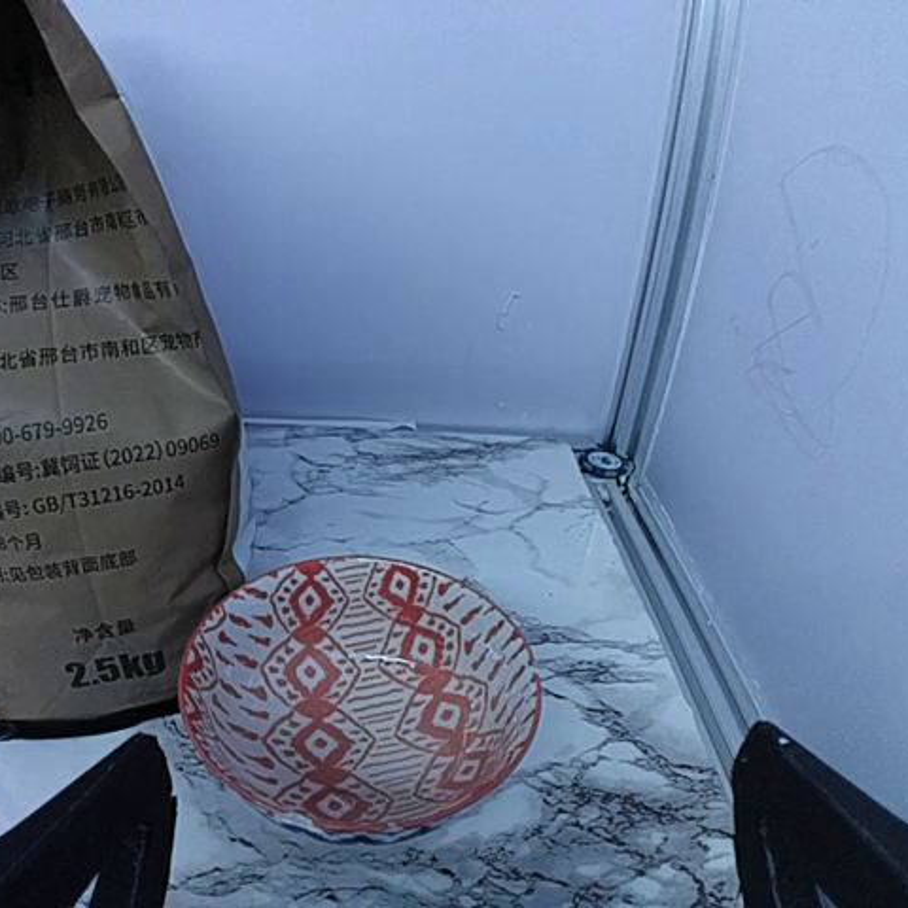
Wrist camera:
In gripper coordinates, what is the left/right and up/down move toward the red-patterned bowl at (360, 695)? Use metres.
left 0.036 metres, down 0.109 metres
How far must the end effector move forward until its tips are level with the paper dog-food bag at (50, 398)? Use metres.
approx. 0.096 metres
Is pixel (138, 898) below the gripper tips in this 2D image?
yes
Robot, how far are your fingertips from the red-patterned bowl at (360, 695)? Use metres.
approx. 0.164 metres
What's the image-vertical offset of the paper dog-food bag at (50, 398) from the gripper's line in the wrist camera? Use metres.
up 0.028 metres
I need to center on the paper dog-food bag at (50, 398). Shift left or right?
left
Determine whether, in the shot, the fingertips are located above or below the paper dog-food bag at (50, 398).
below
